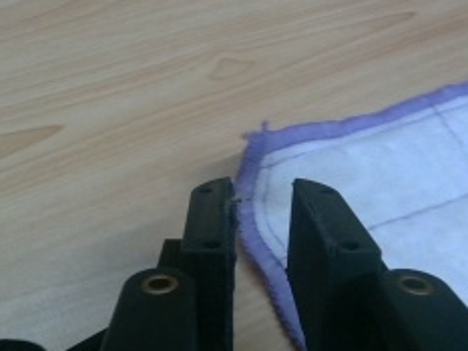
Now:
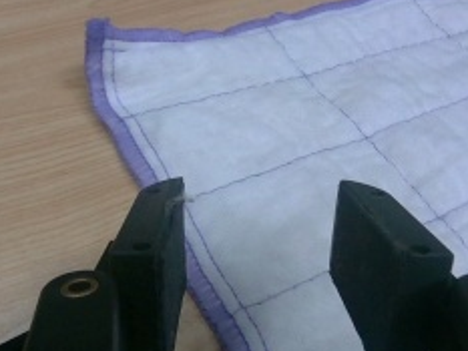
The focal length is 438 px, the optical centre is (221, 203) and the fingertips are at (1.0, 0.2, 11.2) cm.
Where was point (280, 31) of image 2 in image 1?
[452, 114]
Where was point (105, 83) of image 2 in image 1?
[255, 205]
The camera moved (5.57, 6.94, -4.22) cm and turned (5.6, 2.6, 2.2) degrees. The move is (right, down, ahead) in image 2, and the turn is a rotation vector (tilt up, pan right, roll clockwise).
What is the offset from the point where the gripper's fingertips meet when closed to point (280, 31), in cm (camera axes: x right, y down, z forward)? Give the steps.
Match in image 1: (452, 114)
Lens distortion: small
With the camera's turn undone = (452, 114) rotated by (-5.6, -2.6, -2.2) degrees = (421, 151)
Shift in x = 421 − 280 = 141 px
Pixels from centre = 421 − 221 = 200 px
Depth = (focal length × move right − pixels from centre × move ahead) ÷ shift = (438 × 5.57 − 200 × (-4.22)) ÷ 141 = (2439.66 − (-844)) ÷ 141 = 3283.66 ÷ 141 = 23.3 cm
Right of the camera = (x − centre x) × depth ÷ focal length = (280 − 221) × 23.3 ÷ 438 = 3.1 cm
Down from the camera = (y − centre y) × depth ÷ focal length = (31 − 203) × 23.3 ÷ 438 = -9.1 cm
From the fingertips = (right, down, depth) − fingertips = (3.1, -9.1, 23.3) − (1.0, 0.2, 11.2) = (2.1, -9.3, 12.1) cm
Between the fingers? no
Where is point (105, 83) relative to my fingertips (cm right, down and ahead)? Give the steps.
Match in image 1: (255, 205)
Lens distortion: small
With the camera's turn undone = (255, 205) rotated by (-5.6, -2.6, -2.2) degrees = (236, 247)
Shift in y = 247 − 83 = 164 px
Pixels from centre = 247 − 203 = 44 px
Depth = (focal length × move down − pixels from centre × move ahead) ÷ shift = (438 × 6.94 − 44 × (-4.22)) ÷ 164 = (3039.72 − (-185.68)) ÷ 164 = 3225.4 ÷ 164 = 19.7 cm
Right of the camera = (x − centre x) × depth ÷ focal length = (105 − 221) × 19.7 ÷ 438 = -5.2 cm
Down from the camera = (y − centre y) × depth ÷ focal length = (83 − 203) × 19.7 ÷ 438 = -5.4 cm
From the fingertips = (right, down, depth) − fingertips = (-5.2, -5.4, 19.7) − (1.0, 0.2, 11.2) = (-6.2, -5.6, 8.5) cm
Between the fingers? no
